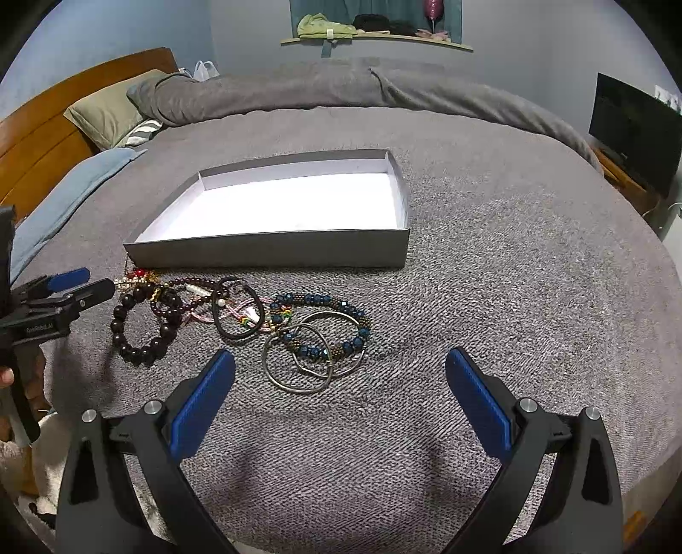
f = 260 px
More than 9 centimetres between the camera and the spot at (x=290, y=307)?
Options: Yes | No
Yes
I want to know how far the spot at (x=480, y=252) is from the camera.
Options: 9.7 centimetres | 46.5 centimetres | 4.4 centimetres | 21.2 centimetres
21.2 centimetres
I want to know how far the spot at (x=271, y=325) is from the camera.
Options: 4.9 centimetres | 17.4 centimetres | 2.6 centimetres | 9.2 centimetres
17.4 centimetres
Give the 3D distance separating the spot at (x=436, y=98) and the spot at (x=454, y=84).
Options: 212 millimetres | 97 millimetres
97 millimetres
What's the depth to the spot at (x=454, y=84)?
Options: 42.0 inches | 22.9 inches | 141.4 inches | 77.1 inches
22.9 inches
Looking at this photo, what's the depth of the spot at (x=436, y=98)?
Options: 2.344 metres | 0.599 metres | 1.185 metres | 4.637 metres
0.599 metres
